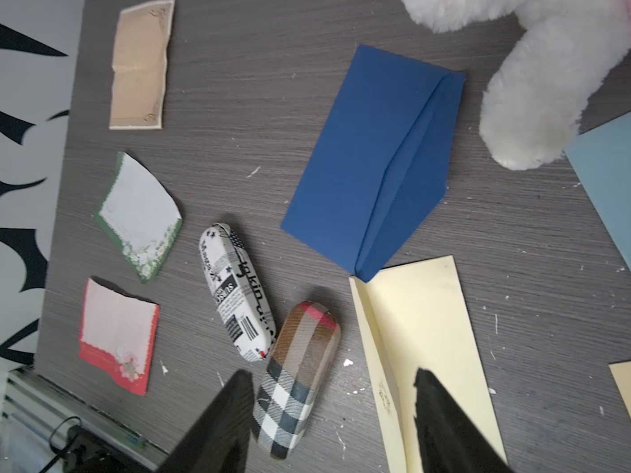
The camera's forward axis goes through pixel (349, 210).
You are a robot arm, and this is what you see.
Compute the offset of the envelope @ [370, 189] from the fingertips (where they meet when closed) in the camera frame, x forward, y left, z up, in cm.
(23.1, -3.4, 7.5)
